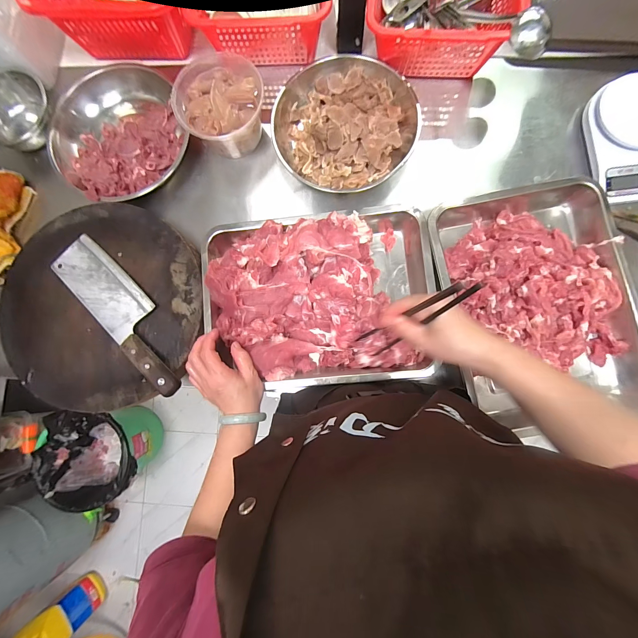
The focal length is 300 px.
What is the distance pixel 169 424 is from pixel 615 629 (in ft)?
4.822

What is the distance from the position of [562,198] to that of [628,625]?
1.771 ft

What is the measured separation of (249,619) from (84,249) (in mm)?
549

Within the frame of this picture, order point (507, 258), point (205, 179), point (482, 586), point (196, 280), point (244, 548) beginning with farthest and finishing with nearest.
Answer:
point (205, 179) > point (196, 280) > point (507, 258) > point (244, 548) > point (482, 586)

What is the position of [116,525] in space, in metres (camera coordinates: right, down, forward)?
(-0.856, 0.866, 1.232)

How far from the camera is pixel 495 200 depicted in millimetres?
476

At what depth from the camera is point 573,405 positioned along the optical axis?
0.260 metres

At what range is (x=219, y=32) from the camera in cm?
46.2

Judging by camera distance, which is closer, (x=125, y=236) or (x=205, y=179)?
(x=125, y=236)

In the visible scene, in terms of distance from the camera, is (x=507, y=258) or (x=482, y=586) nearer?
(x=482, y=586)

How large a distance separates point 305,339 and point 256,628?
0.376 metres

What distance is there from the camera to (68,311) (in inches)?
18.26

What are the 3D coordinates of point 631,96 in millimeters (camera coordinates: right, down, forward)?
(476, -340, 458)

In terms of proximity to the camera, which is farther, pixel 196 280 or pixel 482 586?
pixel 196 280

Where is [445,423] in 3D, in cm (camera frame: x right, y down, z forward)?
(9.8, 8.1, 23.2)

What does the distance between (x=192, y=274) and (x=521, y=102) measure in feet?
2.294

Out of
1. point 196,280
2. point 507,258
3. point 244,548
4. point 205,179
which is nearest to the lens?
point 244,548

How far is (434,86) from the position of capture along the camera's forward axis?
53.9cm

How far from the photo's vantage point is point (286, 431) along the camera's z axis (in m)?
0.263

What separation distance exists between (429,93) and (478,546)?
26.50 inches

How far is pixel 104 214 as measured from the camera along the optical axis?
0.481 metres

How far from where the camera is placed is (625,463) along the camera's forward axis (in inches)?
9.70

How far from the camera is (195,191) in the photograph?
1.742 ft
